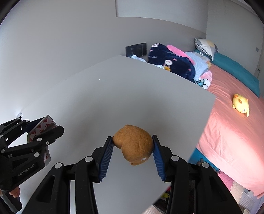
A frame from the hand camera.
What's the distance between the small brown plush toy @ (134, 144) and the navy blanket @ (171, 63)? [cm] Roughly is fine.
54 centimetres

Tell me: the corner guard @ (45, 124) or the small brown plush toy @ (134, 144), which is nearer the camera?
The small brown plush toy

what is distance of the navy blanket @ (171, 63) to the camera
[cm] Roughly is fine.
51 centimetres

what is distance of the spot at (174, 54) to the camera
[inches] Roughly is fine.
21 inches

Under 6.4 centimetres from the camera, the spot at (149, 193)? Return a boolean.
False

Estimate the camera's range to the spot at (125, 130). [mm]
108 millimetres

